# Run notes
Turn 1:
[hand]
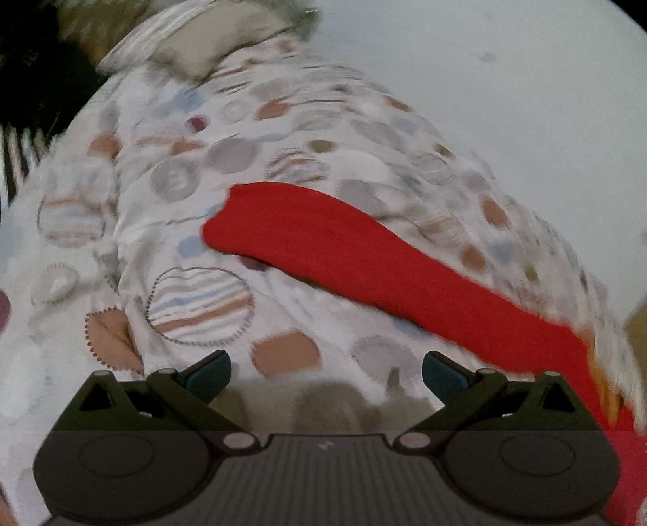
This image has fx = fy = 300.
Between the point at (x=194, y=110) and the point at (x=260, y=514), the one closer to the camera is the point at (x=260, y=514).
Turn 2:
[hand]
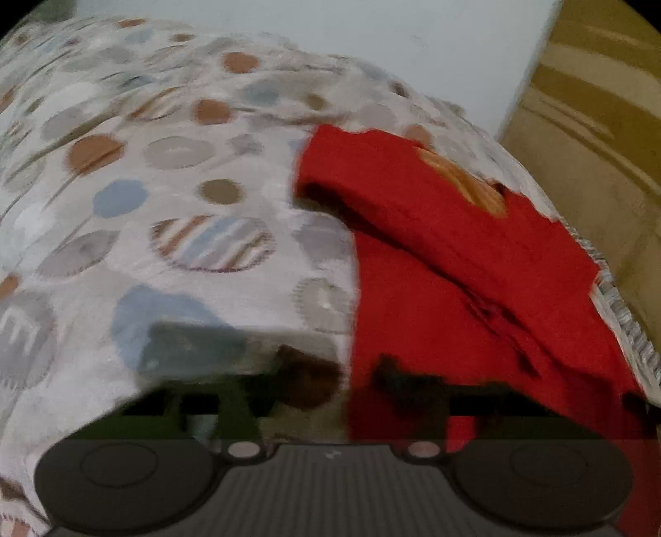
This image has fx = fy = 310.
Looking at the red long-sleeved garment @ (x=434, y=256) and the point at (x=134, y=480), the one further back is the red long-sleeved garment @ (x=434, y=256).
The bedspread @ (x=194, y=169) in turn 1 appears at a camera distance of 328 mm.
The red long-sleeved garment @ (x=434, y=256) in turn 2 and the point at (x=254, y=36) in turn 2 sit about 1291 mm from each other.
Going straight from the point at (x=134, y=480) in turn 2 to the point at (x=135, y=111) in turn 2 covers 346 mm.
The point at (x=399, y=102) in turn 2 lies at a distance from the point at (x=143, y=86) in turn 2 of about 400 mm.
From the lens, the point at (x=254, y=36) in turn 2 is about 916 mm away.
